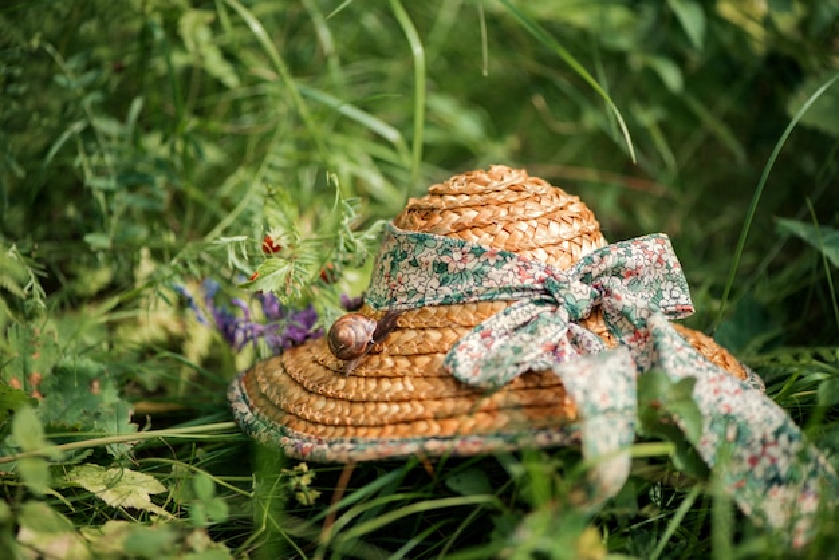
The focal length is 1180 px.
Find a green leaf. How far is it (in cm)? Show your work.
Location: (119, 486)
Edges: (69, 472), (170, 516)
Span in pixels = √((170 - 69)² + (516 - 472)²) = 110 px
Physical span ≈ 6.1 cm
Depth = focal length × physical span / span in pixels = 1180 × 6.1 / 110 = 65.4 cm
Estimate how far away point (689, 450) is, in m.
0.587
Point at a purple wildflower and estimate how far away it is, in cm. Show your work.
Location: (249, 328)
Edges: (176, 290), (322, 334)
Span in pixels = √((322 - 176)² + (334 - 290)²) = 152 px
Physical span ≈ 10.0 cm
Depth = focal length × physical span / span in pixels = 1180 × 10.0 / 152 = 77.6 cm
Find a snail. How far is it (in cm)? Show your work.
Location: (358, 336)
Edges: (333, 353), (398, 314)
Span in pixels = √((398 - 333)² + (353 - 314)²) = 76 px
Physical span ≈ 4.1 cm
Depth = focal length × physical span / span in pixels = 1180 × 4.1 / 76 = 63.7 cm
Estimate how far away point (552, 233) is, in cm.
65.7
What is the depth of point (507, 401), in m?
0.593
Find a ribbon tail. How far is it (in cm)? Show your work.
Location: (751, 441)
Edges: (652, 318), (812, 527)
Span in pixels = √((812 - 652)² + (527 - 318)²) = 263 px
Physical span ≈ 12.9 cm
Depth = focal length × physical span / span in pixels = 1180 × 12.9 / 263 = 57.9 cm
